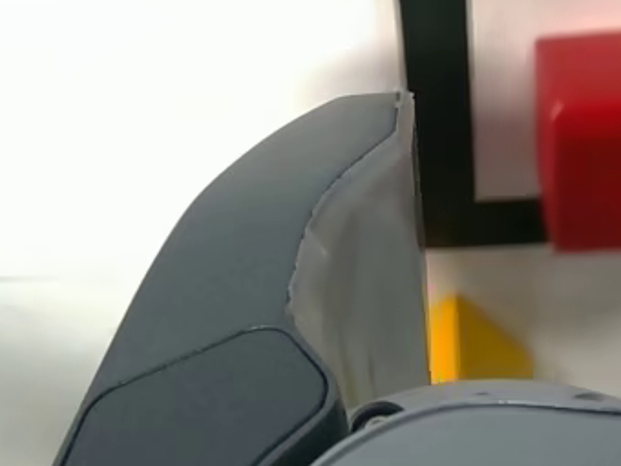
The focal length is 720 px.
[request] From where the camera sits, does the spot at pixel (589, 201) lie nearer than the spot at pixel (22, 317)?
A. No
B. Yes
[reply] B
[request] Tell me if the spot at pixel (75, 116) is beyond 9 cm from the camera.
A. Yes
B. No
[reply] A
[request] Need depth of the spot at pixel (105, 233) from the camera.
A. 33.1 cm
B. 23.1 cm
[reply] B
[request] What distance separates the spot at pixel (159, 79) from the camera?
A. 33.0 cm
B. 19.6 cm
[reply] B
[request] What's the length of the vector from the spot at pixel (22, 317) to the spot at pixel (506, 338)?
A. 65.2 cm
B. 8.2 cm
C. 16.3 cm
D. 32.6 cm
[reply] C
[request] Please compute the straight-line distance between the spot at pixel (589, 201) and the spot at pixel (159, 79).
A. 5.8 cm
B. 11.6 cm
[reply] B
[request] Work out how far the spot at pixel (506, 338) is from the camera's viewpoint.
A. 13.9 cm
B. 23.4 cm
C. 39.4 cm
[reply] B
